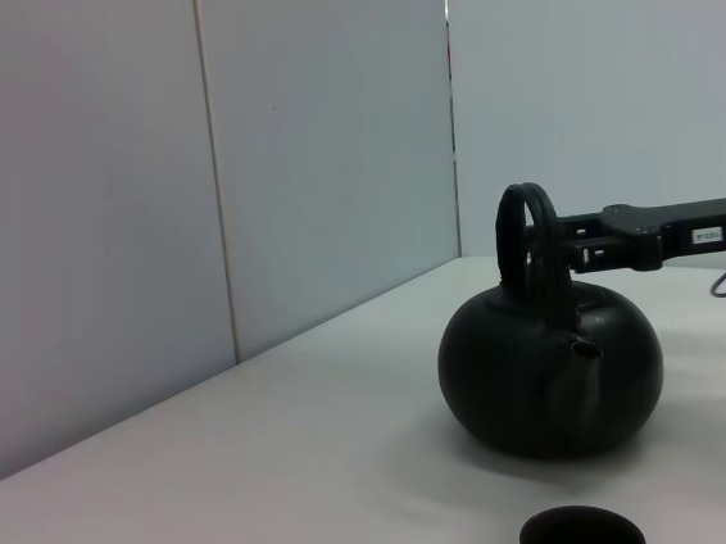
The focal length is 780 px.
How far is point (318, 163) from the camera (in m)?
0.753
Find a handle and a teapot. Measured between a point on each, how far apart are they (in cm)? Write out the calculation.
Handle: pixel (543, 281), depth ≈ 44.0 cm
Teapot: pixel (552, 370), depth ≈ 42.3 cm
Gap in the image plane ≈ 4.7 cm
Depth gap = 44.0 - 42.3 = 1.7 cm
Straight-line distance = sqrt(gap in the image plane^2 + depth gap^2) = sqrt(4.7^2 + 1.7^2) = 5.0 cm
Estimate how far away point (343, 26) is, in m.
0.776
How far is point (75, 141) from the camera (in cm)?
53.3
